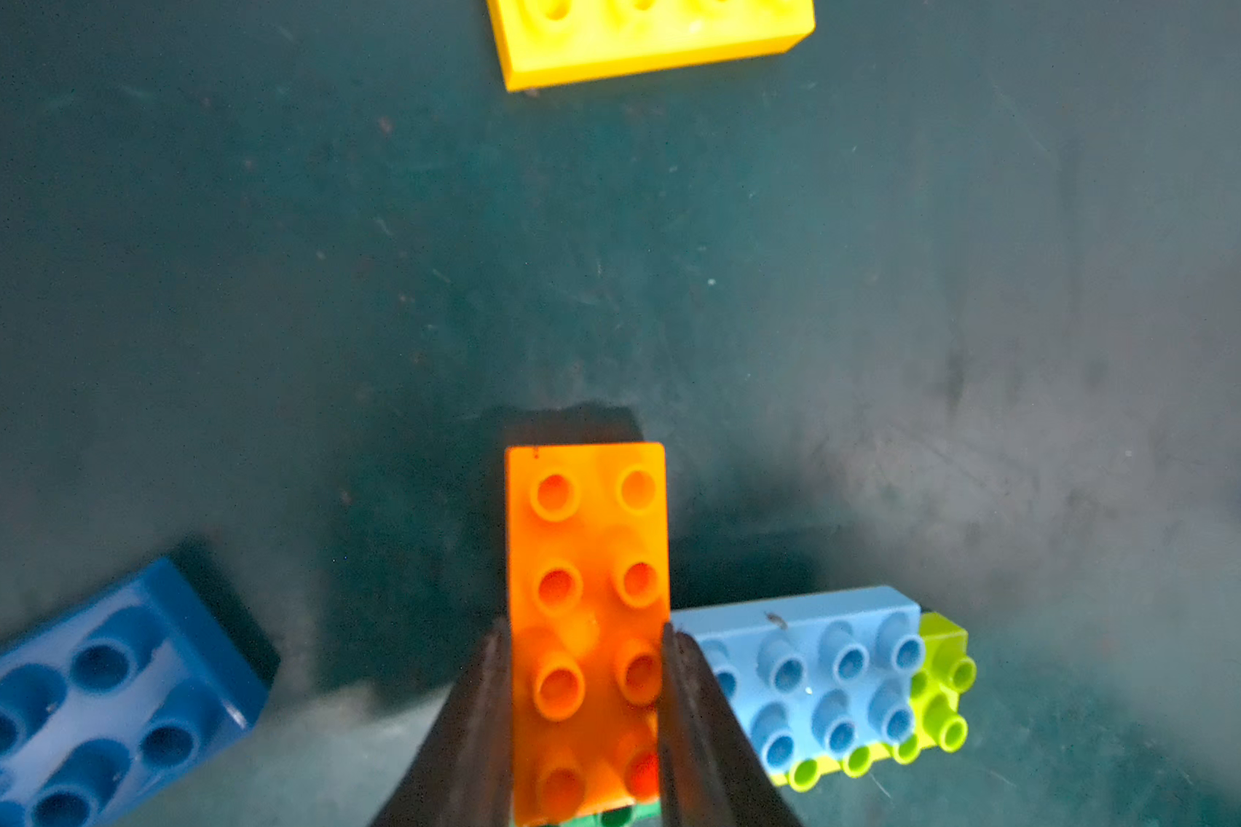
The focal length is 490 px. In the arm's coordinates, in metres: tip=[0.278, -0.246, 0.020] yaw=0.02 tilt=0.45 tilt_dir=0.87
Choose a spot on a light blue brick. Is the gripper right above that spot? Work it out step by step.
Light blue brick: pixel (816, 659)
Where the gripper would land: (592, 668)
Gap right in the picture: about 0.047 m
Gap up in the picture: about -0.003 m
Picture right, in the arm's axes = (cos(yaw), sin(yaw)) = (cos(0.02), sin(0.02)) = (1.000, 0.020)
Picture up, in the arm's axes = (-sin(yaw), cos(yaw)) = (-0.020, 1.000)
Move = gap right * picture right + gap up * picture up = 0.047 * (1.000, 0.020) + (-0.003) * (-0.020, 1.000) = (0.047, -0.002) m
New position = tip + move = (0.278, -0.246) + (0.047, -0.002) = (0.325, -0.248) m
Distance to move = sqrt(0.047^2 + (-0.002)^2) = 0.047 m
Lined up (within 0.02 m)? 0.047 >= 0.02, so no
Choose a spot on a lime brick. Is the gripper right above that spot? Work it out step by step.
Lime brick: pixel (945, 682)
Where the gripper would land: (592, 668)
Gap right in the picture: about 0.088 m
Gap up in the picture: about -0.019 m
Picture right, in the arm's axes = (cos(yaw), sin(yaw)) = (cos(0.02), sin(0.02)) = (1.000, 0.020)
Picture up, in the arm's axes = (-sin(yaw), cos(yaw)) = (-0.020, 1.000)
Move = gap right * picture right + gap up * picture up = 0.088 * (1.000, 0.020) + (-0.019) * (-0.020, 1.000) = (0.088, -0.017) m
New position = tip + move = (0.278, -0.246) + (0.088, -0.017) = (0.366, -0.263) m
Distance to move = sqrt(0.088^2 + (-0.017)^2) = 0.090 m
Lined up (within 0.02 m)? 0.090 >= 0.02, so no
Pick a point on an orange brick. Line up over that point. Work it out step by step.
Orange brick: pixel (590, 570)
Where the gripper would land: (592, 668)
Gap right in the picture: about -0.002 m
Gap up in the picture: about 0.021 m
Picture right, in the arm's axes = (cos(yaw), sin(yaw)) = (cos(0.02), sin(0.02)) = (1.000, 0.020)
Picture up, in the arm's axes = (-sin(yaw), cos(yaw)) = (-0.020, 1.000)
Move = gap right * picture right + gap up * picture up = -0.002 * (1.000, 0.020) + 0.021 * (-0.020, 1.000) = (-0.002, 0.021) m
New position = tip + move = (0.278, -0.246) + (-0.002, 0.021) = (0.276, -0.225) m
Distance to move = sqrt((-0.002)^2 + 0.021^2) = 0.021 m
Lined up before moving (within 0.02 m)? 0.021 >= 0.02, so no
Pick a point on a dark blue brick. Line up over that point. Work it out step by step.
Dark blue brick: pixel (71, 712)
Where the gripper would land: (592, 668)
Gap right in the picture: about -0.081 m
Gap up in the picture: about 0.009 m (as if seen from straight overhead; perspective puts the point's pixel below the landing spot)
Picture right, in the arm's axes = (cos(yaw), sin(yaw)) = (cos(0.02), sin(0.02)) = (1.000, 0.020)
Picture up, in the arm's axes = (-sin(yaw), cos(yaw)) = (-0.020, 1.000)
Move = gap right * picture right + gap up * picture up = -0.081 * (1.000, 0.020) + 0.009 * (-0.020, 1.000) = (-0.081, 0.007) m
New position = tip + move = (0.278, -0.246) + (-0.081, 0.007) = (0.197, -0.239) m
Distance to move = sqrt((-0.081)^2 + 0.007^2) = 0.081 m
Lined up before moving (within 0.02 m)? 0.081 >= 0.02, so no
